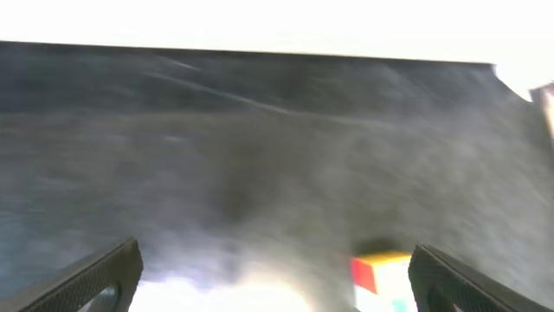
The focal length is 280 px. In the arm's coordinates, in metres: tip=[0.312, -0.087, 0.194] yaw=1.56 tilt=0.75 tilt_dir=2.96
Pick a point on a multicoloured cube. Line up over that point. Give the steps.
Multicoloured cube: pixel (380, 279)
Going straight down, the gripper lands at: (246, 233)
Gap right in the picture ≈ 0.115 m
Gap up in the picture ≈ -0.035 m
Picture right, in the arm's axes = (cos(yaw), sin(yaw)) = (cos(1.56), sin(1.56)) = (0.011, 1.000)
Picture up, in the arm's axes = (-sin(yaw), cos(yaw)) = (-1.000, 0.011)
Move = gap right * picture right + gap up * picture up = 0.115 * (0.011, 1.000) + (-0.035) * (-1.000, 0.011) = (0.036, 0.115) m
New position = tip + move = (0.312, -0.087) + (0.036, 0.115) = (0.348, 0.028) m
Distance to move = sqrt(0.036^2 + 0.115^2) = 0.121 m
Lined up already (within 0.02 m)? 0.121 >= 0.02, so no
